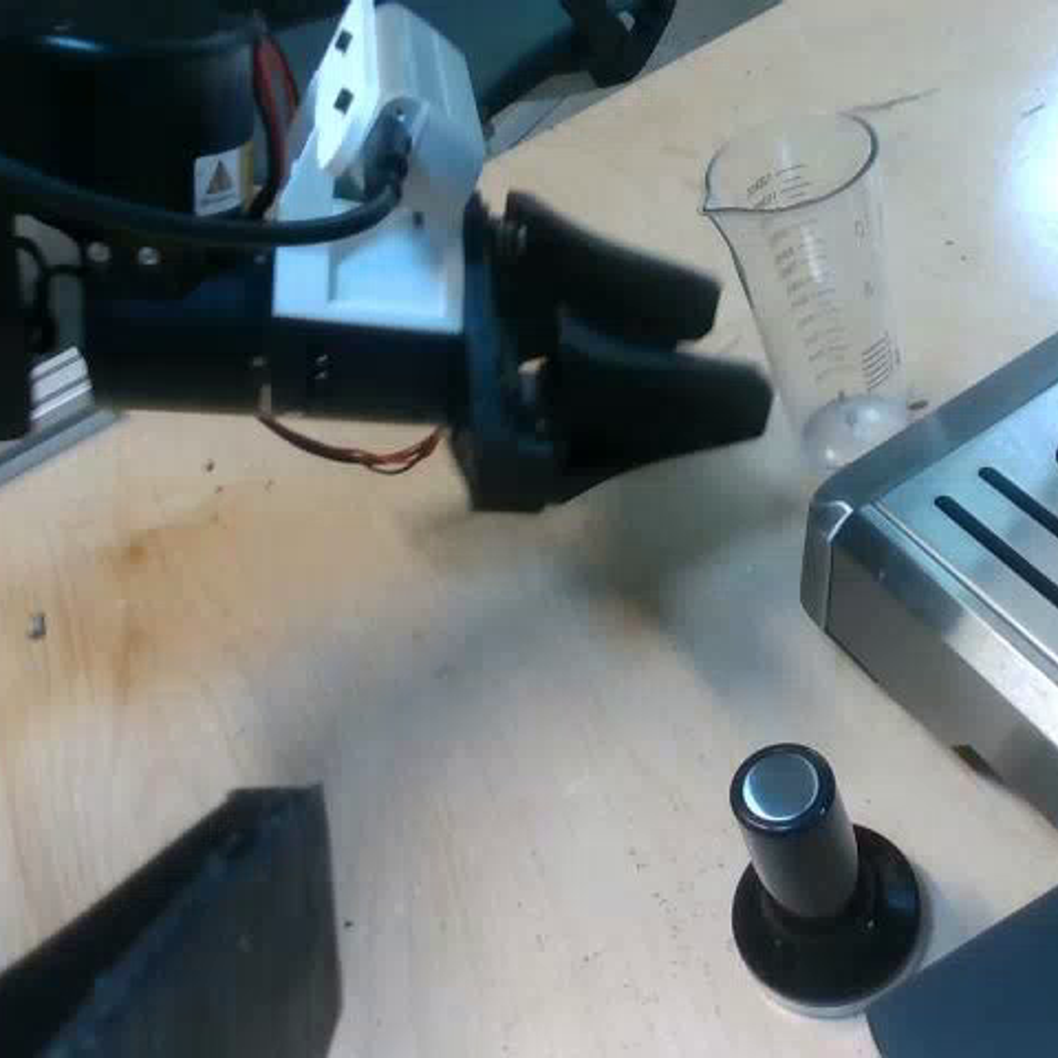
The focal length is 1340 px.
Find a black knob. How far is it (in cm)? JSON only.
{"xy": [829, 902], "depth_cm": 32.8}
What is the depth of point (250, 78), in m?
0.325
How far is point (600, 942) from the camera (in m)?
0.370
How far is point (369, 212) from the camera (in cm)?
33.7
